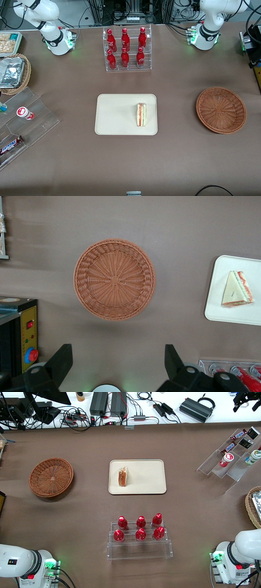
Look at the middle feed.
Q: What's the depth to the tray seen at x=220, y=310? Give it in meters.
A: 0.657 m
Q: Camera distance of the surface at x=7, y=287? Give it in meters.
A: 0.610 m
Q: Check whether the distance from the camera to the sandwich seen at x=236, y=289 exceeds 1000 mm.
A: no
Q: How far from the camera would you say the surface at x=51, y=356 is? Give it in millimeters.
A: 666 mm
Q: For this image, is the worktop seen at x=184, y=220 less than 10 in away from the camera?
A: no
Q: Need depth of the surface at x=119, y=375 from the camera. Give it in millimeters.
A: 695 mm
